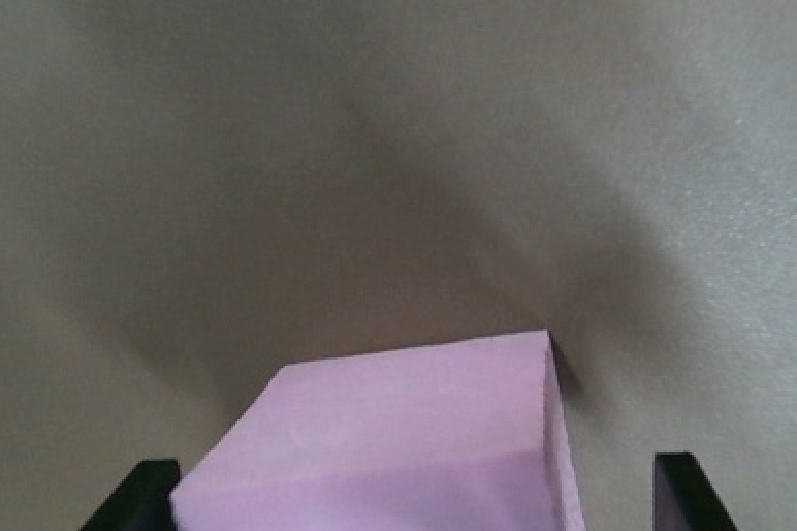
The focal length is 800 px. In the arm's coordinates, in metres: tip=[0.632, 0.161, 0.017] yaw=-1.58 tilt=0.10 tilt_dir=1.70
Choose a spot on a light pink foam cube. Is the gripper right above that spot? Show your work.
Light pink foam cube: at (397, 523)
Where the gripper would land: (421, 465)
Gap right in the picture ≈ 0.002 m
Gap up in the picture ≈ 0.010 m, after correcting for the viewing angle (in raw pixels, the point is below the landing spot)
Picture right, in the arm's axes = (cos(yaw), sin(yaw)) = (cos(-1.58), sin(-1.58)) = (-0.009, -1.000)
Picture up, in the arm's axes = (-sin(yaw), cos(yaw)) = (1.000, -0.009)
Move = gap right · picture right + gap up · picture up = 0.002 · (-0.009, -1.000) + 0.010 · (1.000, -0.009) = (0.010, -0.002) m
Goal = tip + move = (0.632, 0.161) + (0.010, -0.002) = (0.642, 0.159) m
Distance to move = √(0.010² + (-0.002)²) = 0.010 m
Lined up (within 0.02 m)? 0.010 < 0.02, so yes
